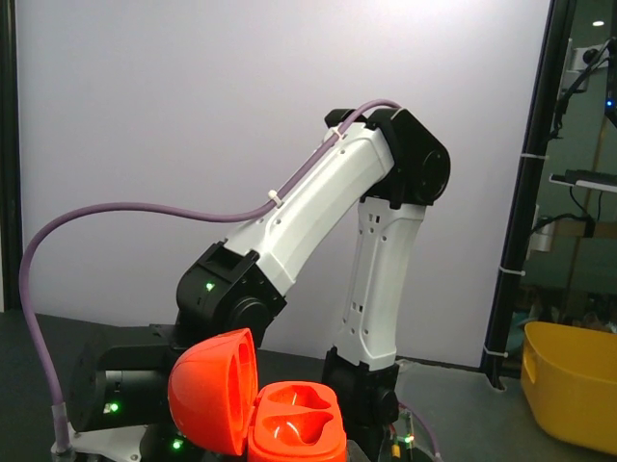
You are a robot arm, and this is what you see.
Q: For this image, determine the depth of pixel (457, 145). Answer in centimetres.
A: 76.6 cm.
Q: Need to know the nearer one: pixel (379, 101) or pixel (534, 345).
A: Pixel (379, 101).
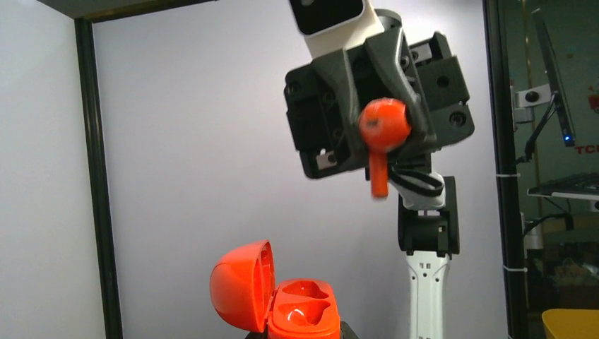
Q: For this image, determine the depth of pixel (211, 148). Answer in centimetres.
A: 79.7 cm.
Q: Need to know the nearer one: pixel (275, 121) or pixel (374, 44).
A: Pixel (374, 44).
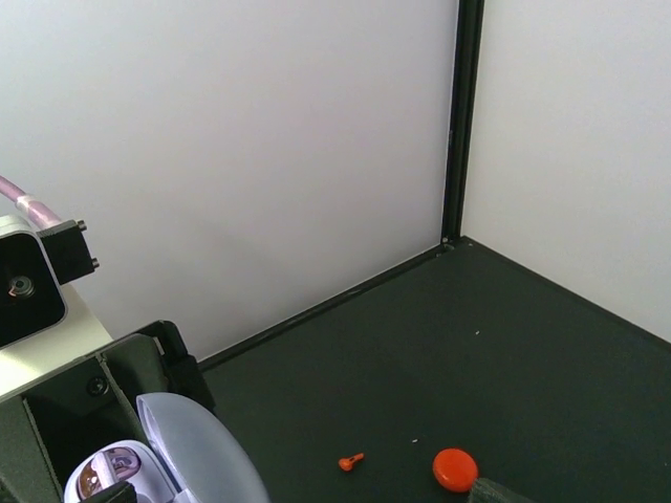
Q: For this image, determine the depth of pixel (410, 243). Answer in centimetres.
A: 98.7 cm.
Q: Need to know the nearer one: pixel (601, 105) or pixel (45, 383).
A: Pixel (45, 383).
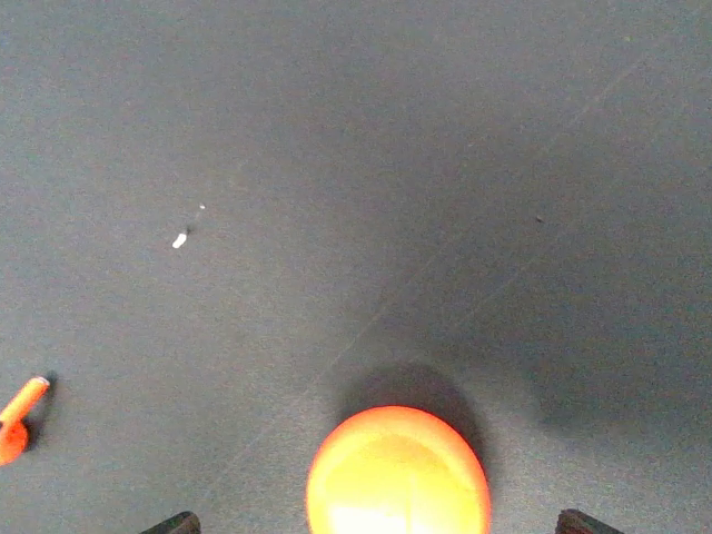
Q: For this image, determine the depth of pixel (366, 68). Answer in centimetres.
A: 16.0 cm.
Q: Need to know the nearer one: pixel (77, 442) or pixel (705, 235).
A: Pixel (705, 235).
